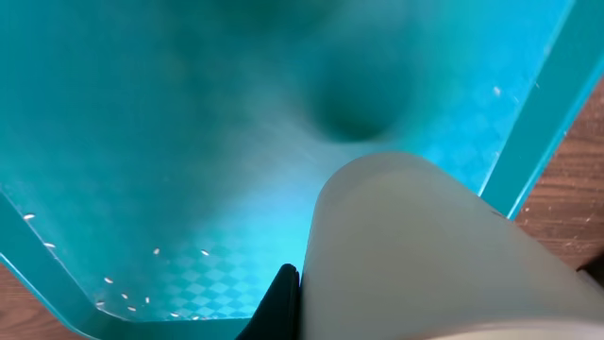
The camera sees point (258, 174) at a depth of 164 mm.
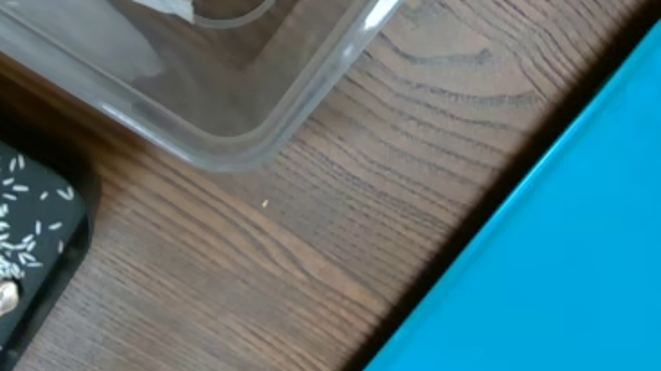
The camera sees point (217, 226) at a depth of 274 mm.
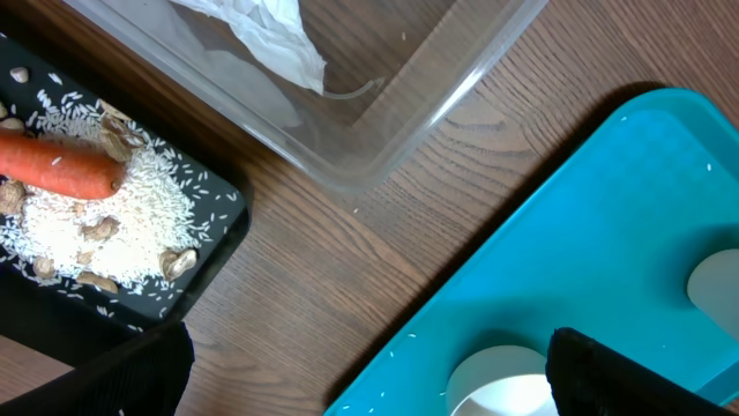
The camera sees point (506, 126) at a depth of 258 mm.
